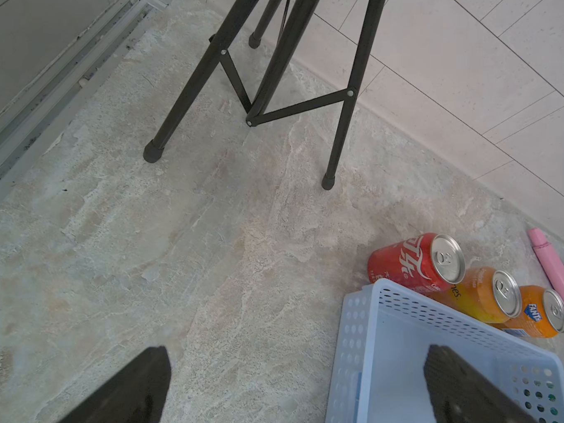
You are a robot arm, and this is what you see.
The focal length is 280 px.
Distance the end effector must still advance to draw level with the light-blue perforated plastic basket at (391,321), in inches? 8.3 inches
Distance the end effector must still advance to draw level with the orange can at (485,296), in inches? 7.2 inches
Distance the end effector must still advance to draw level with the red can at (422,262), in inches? 7.3 inches
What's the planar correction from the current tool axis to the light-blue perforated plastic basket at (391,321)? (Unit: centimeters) right: 12.9 centimeters, down: 22.9 centimeters
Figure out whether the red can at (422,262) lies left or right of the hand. right
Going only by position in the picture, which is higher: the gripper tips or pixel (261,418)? the gripper tips
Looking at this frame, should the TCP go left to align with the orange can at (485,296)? no
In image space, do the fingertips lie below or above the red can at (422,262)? below
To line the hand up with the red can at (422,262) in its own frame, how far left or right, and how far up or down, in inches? right: 5.5 inches, down: 4.5 inches
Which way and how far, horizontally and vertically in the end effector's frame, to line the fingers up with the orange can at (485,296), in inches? right: 8.8 inches, down: 6.3 inches
